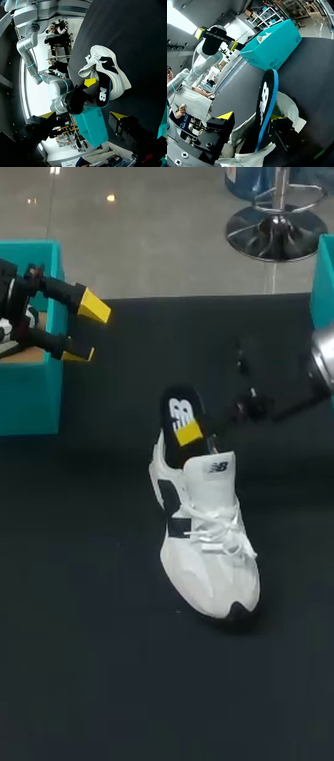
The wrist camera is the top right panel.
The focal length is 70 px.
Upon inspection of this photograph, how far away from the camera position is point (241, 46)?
1.182m

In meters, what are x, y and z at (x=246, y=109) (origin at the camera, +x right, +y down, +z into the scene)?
(-0.016, 0.113, 0.306)

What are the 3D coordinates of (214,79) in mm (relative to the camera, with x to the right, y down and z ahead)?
(-2144, -229, 3989)

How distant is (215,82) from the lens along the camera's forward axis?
149.35 inches

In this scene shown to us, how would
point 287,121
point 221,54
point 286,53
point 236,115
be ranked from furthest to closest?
point 221,54, point 236,115, point 286,53, point 287,121

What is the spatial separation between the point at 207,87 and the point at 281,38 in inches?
85.69

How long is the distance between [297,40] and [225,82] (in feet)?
3.611

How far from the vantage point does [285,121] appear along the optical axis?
0.234ft

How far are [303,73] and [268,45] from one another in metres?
0.166

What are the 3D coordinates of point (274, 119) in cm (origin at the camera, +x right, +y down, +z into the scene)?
(3.1, 4.5, 8.2)

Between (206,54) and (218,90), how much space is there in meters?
1.026

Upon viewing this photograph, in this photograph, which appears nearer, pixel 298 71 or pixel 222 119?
pixel 222 119

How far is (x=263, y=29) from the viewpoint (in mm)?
3489

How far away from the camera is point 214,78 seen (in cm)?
408.0

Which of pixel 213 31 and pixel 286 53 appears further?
pixel 286 53

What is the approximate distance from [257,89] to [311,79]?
234 mm

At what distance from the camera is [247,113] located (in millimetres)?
287

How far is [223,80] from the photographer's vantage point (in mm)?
1178

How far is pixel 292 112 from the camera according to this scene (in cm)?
10.9

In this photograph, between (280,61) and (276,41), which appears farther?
(280,61)

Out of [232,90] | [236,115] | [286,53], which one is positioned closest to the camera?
[286,53]

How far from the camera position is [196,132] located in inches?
96.12

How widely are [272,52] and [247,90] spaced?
0.231 m
